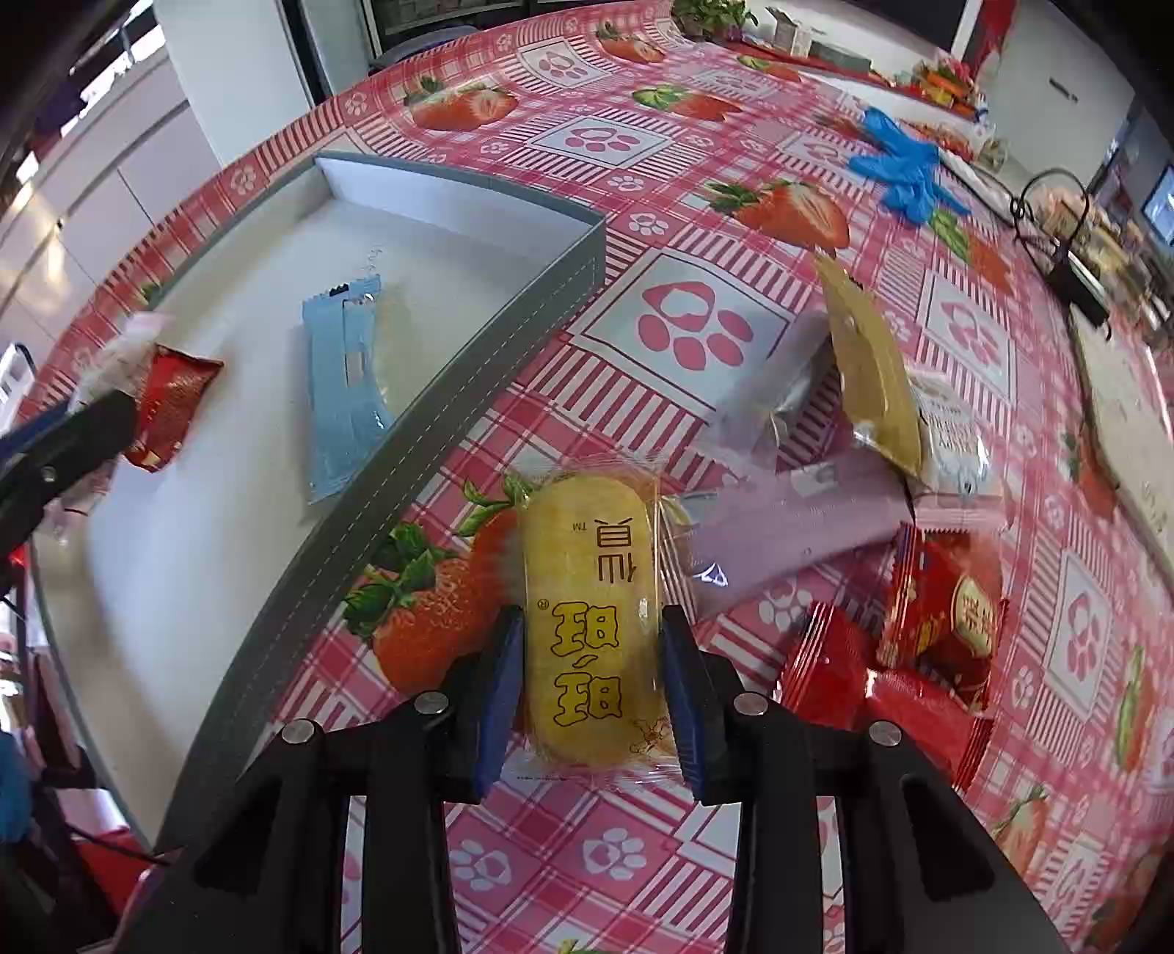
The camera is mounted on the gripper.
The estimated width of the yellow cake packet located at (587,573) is 33 millimeters.
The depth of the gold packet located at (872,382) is 125 millimeters.
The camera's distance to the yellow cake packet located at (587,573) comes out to 116 millimeters.
